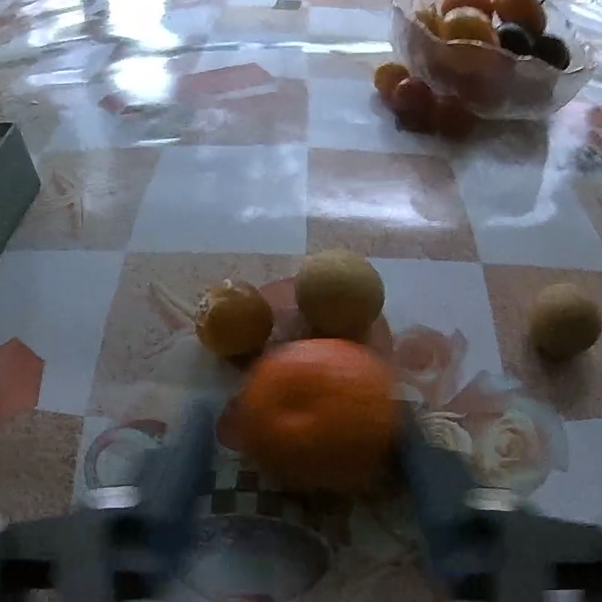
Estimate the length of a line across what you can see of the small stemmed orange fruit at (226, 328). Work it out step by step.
True size ≈ 2.4 cm
Opposite edges: (206, 349), (262, 293)
Apparent size = √((262 - 206)² + (349 - 293)²) = 79 px
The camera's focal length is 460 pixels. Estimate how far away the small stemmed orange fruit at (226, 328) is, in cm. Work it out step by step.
Depth = focal length · true size / apparent size = 460 · 2.4 / 79 = 14.0 cm
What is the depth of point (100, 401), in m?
0.129
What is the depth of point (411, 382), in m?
0.137
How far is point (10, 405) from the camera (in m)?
0.125
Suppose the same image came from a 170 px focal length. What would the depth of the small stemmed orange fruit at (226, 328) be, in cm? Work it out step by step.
Depth = focal length · true size / apparent size = 170 · 2.4 / 79 = 5.2 cm
